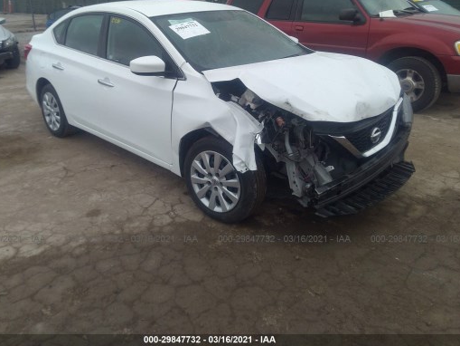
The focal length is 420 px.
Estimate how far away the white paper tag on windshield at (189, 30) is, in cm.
383.8
